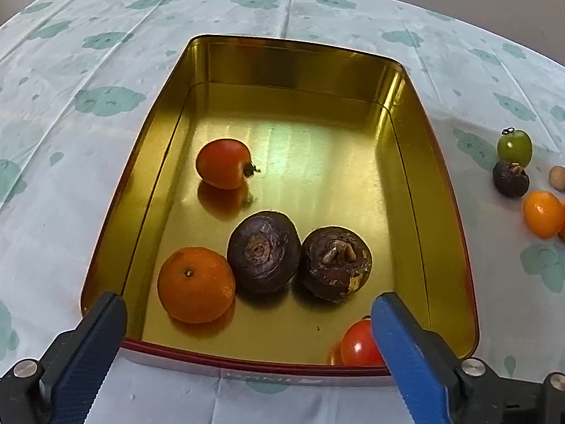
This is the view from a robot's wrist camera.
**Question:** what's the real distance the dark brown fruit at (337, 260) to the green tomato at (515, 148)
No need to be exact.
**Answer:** ~212 millimeters

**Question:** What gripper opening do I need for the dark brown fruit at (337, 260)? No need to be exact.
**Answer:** 38 millimeters

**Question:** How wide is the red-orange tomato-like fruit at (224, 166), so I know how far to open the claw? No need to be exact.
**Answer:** Best guess: 32 millimeters.

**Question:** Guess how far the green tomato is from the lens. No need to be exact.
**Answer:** 232 millimeters, roughly.

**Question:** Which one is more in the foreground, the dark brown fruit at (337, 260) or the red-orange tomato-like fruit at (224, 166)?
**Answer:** I'd say the dark brown fruit.

